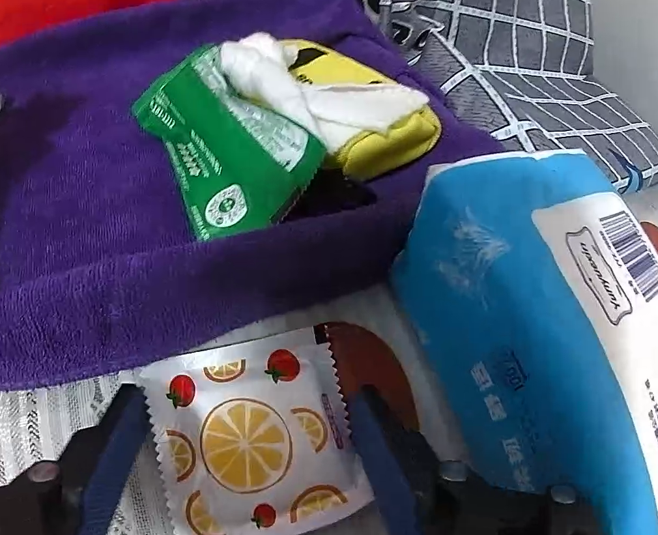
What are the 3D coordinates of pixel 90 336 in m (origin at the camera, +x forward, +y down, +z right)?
(0.095, 0.019, -0.065)

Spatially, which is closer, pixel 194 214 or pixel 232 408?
pixel 232 408

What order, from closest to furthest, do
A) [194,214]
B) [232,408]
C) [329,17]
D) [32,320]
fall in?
1. [32,320]
2. [232,408]
3. [194,214]
4. [329,17]

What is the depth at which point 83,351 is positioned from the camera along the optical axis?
0.10 m

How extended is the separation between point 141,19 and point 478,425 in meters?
0.27

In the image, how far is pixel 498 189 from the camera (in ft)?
0.33

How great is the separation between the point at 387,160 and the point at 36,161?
0.531 feet

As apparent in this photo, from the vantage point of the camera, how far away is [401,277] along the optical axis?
0.13m

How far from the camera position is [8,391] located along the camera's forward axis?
98 millimetres

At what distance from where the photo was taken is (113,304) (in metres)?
0.09

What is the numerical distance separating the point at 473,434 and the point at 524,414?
0.03 m

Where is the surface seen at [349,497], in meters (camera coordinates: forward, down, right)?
(0.106, 0.068, 0.009)

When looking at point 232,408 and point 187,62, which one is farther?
point 187,62

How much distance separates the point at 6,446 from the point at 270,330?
0.327 ft

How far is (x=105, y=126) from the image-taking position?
170 mm

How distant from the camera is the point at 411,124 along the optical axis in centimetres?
13.5

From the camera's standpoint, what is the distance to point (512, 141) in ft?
0.58
